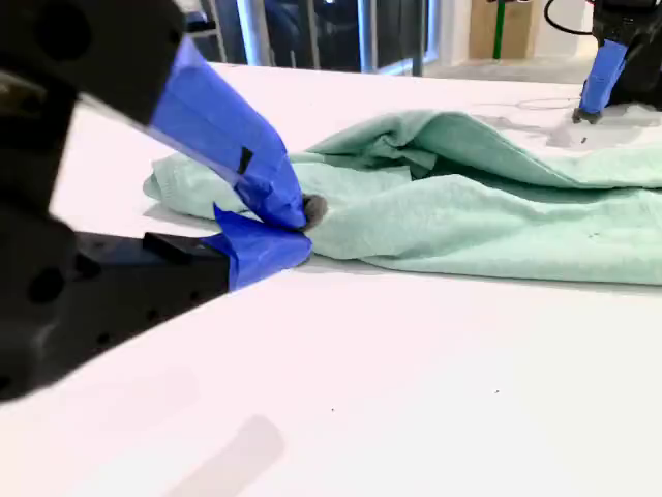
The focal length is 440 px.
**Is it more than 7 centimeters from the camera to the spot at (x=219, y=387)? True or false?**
True.

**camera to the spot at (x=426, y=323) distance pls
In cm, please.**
Looks like 17.7 centimeters.

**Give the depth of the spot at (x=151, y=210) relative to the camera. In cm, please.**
Looks like 28.2 centimeters.

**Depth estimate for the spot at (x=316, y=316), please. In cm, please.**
The camera is 18.4 centimeters from the spot at (x=316, y=316).

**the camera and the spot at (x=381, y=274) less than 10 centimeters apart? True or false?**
False.

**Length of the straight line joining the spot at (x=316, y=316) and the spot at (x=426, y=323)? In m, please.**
About 0.045 meters.

